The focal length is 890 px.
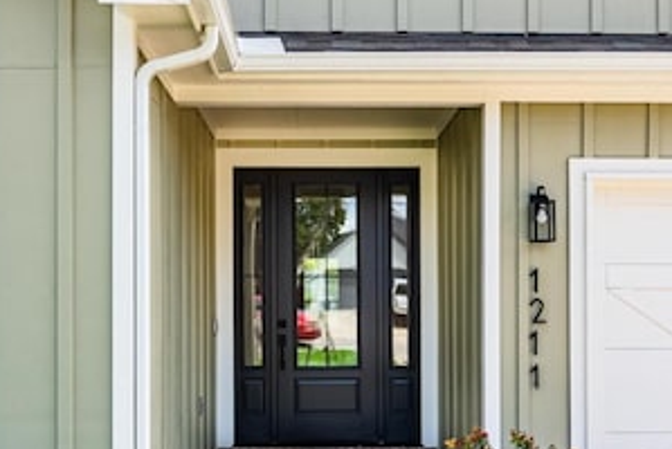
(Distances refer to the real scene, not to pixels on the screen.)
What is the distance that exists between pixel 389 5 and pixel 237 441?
390 centimetres

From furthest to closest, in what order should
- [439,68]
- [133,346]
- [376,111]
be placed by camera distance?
[376,111] → [439,68] → [133,346]

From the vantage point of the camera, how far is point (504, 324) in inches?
224

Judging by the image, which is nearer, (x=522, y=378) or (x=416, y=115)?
(x=522, y=378)

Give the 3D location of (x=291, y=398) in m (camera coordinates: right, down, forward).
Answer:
(-0.40, 1.54, 7.77)

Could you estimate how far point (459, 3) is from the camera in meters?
6.05

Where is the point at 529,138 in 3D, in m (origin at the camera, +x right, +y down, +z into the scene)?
(1.24, -0.55, 5.77)

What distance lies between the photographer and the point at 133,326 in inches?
172

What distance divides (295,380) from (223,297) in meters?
0.97

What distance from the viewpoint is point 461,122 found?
6.63 m

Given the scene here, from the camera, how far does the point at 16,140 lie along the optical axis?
14.5 feet

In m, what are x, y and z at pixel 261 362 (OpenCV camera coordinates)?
(-0.65, 1.22, 7.78)

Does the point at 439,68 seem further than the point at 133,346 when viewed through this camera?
Yes

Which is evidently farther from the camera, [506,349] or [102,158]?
[506,349]

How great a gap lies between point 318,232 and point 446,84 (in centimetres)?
267

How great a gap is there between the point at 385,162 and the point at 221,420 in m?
2.66

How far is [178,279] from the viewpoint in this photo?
5.76 meters

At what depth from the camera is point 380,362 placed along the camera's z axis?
7.80 metres

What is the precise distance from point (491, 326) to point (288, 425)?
273 cm

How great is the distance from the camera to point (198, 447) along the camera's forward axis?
659 cm

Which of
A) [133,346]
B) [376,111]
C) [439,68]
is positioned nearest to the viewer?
[133,346]

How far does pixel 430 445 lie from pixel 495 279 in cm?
245

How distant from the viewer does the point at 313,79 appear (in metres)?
5.47
